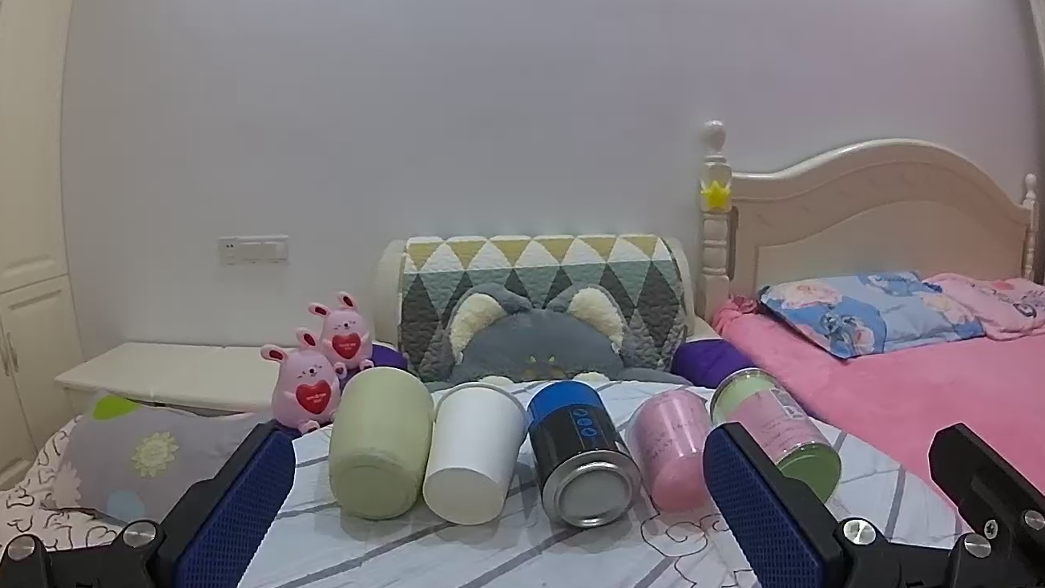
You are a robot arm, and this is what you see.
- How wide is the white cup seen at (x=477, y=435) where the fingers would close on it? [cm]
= 5.6
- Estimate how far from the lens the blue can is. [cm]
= 27.9
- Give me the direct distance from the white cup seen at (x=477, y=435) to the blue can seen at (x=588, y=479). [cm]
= 7.8
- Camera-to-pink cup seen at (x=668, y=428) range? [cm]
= 30.6
